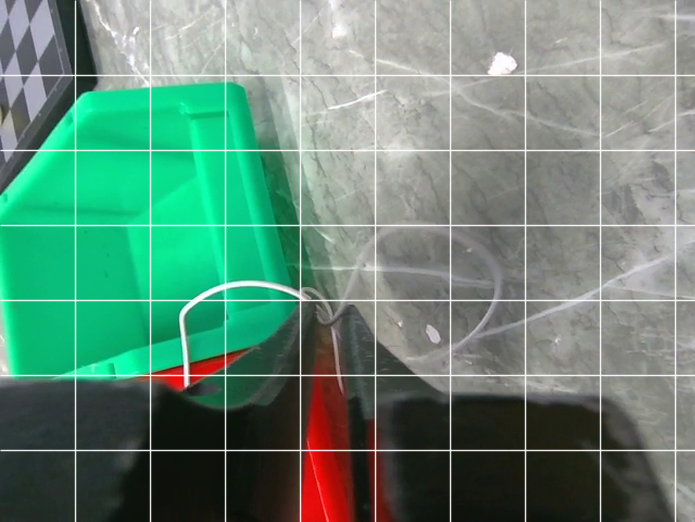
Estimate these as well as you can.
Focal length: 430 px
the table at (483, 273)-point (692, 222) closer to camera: point (692, 222)
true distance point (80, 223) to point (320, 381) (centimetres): 19.8
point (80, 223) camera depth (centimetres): 28.0
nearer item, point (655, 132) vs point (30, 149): point (655, 132)
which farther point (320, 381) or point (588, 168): point (320, 381)
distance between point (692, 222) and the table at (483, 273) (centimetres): 6.5
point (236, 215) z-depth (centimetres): 18.6
